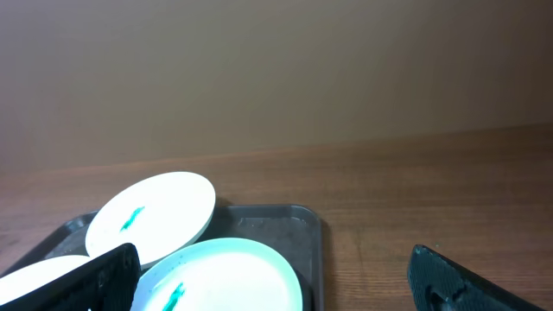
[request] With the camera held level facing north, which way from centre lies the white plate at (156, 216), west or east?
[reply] west
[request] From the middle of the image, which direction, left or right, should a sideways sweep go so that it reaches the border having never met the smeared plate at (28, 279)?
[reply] right
